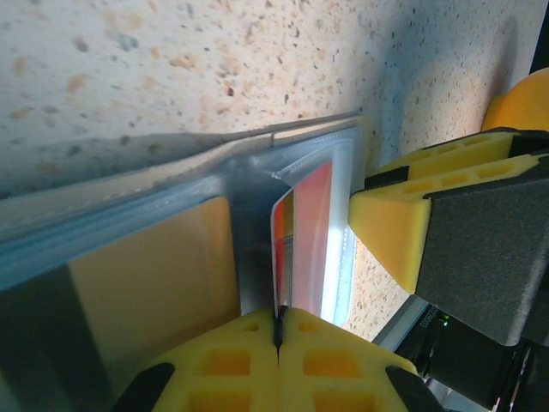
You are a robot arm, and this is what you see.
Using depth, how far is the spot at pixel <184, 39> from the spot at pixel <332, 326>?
~0.07 metres.
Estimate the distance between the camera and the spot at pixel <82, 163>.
~0.06 metres.
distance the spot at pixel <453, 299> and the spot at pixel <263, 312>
~0.07 metres.
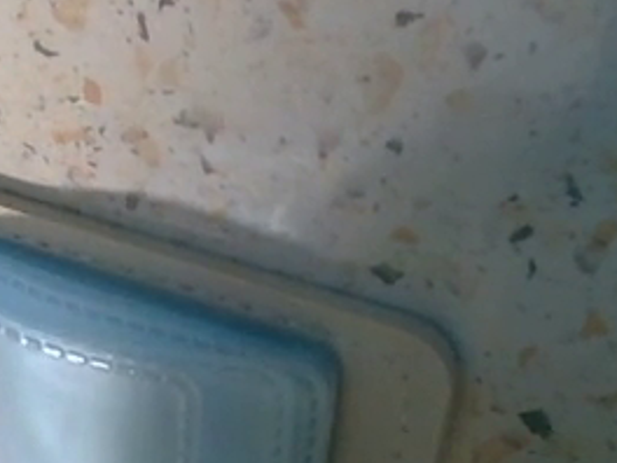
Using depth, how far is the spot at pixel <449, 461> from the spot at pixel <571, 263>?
~0.02 metres.
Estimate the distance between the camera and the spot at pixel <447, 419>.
~0.08 metres.
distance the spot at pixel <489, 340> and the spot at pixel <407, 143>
~0.02 metres.
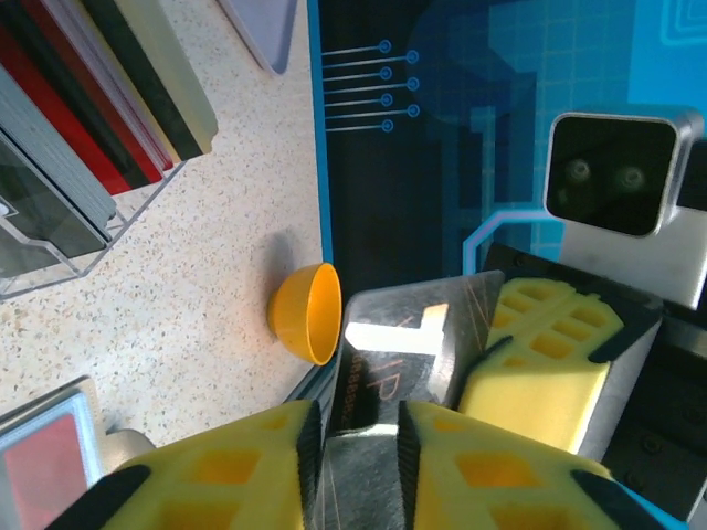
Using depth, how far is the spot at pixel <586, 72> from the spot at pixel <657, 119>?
~0.51 metres.
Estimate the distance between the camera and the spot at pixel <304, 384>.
~0.57 metres.
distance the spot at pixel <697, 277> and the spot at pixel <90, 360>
~0.30 metres.
